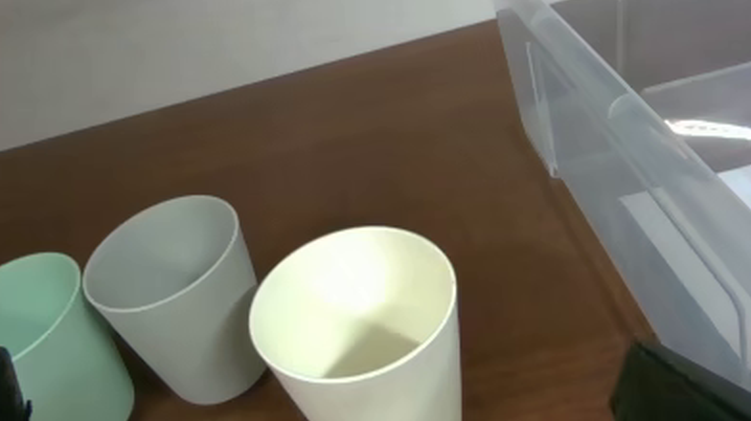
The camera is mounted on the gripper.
Were this image turned on its side counterclockwise, would the mint green cup located at column 20, row 310 be shown below or above the white cup located at column 167, row 268?
Below.
From the camera's view, would pushing the mint green cup located at column 20, row 310 on its left side make it slide toward the white cup located at column 167, row 268?
Yes.
